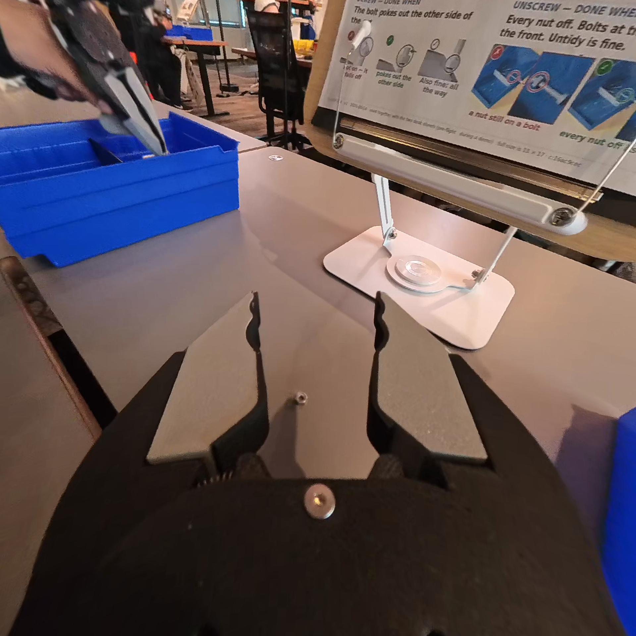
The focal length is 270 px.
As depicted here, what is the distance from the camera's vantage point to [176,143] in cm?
50.5

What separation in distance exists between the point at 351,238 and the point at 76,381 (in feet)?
1.226

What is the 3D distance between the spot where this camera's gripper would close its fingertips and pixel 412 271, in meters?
0.247

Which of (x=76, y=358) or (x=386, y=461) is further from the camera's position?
(x=76, y=358)

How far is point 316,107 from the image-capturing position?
0.280 metres

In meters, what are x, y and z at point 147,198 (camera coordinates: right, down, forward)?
(-0.222, -0.155, 0.348)

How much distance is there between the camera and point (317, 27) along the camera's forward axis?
14.276ft

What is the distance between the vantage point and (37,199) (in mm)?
273

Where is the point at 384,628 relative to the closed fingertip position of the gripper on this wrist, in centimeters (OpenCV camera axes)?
(1.0, 5.7, -11.6)

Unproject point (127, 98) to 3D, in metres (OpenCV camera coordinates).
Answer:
(-0.243, -0.279, 0.339)

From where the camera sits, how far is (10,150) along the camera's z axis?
0.363m

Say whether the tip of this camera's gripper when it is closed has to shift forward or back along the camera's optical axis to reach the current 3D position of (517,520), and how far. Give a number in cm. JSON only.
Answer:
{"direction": "back", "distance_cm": 10.2}

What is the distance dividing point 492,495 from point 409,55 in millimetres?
303

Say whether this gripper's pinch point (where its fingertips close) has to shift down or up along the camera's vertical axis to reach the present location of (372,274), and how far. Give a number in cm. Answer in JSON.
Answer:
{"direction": "up", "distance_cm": 4.5}

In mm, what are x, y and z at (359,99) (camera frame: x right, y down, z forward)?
(39, -204, 250)

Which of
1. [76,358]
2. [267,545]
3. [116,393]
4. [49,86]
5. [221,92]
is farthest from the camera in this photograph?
[221,92]

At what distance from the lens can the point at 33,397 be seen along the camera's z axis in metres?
0.223

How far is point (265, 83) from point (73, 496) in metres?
3.239

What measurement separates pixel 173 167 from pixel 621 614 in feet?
1.761

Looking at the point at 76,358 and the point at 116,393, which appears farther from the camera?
the point at 76,358

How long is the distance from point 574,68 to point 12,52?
1.711 ft

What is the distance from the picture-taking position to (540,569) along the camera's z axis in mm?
45

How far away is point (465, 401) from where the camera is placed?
0.074 metres

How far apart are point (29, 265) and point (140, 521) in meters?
0.441

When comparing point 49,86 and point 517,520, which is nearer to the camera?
point 517,520

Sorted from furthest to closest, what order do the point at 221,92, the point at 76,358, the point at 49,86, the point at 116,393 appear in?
the point at 221,92 → the point at 49,86 → the point at 76,358 → the point at 116,393

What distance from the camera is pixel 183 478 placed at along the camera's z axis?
0.056 m
